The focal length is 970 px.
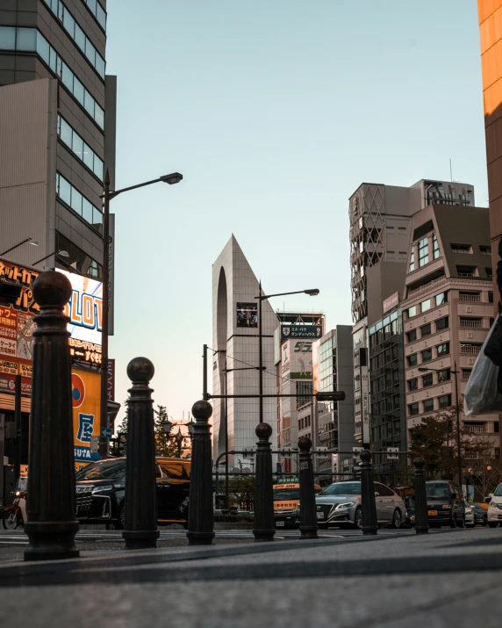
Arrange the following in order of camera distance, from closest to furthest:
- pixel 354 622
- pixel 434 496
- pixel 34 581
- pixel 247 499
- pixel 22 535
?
pixel 354 622, pixel 34 581, pixel 22 535, pixel 434 496, pixel 247 499

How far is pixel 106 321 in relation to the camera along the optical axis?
2533 centimetres

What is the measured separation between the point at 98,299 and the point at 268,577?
5013 centimetres

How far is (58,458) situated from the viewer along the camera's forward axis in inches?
183

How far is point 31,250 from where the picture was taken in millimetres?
51125

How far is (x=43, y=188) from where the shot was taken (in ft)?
170

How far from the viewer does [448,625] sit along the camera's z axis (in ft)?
4.36

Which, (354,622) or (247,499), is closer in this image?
(354,622)

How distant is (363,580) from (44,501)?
2.93 metres

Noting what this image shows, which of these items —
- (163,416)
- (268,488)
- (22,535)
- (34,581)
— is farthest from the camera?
(163,416)

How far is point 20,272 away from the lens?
4662 cm

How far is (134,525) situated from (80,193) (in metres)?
52.0

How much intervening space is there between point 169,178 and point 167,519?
11.9 metres

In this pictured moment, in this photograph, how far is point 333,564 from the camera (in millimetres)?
2393

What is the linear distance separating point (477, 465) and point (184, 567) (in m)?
78.8

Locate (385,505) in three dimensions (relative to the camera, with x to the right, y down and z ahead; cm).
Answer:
(380, 539, 2730)

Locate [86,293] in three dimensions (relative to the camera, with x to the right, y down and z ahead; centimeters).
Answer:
(-848, -104, 4994)

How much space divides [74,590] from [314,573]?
54 centimetres

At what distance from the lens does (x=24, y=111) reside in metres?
51.8

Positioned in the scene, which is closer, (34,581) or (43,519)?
(34,581)

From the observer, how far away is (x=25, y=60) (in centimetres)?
5412

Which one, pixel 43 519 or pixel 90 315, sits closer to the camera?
pixel 43 519

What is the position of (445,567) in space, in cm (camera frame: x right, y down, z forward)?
(43, 56, 213)
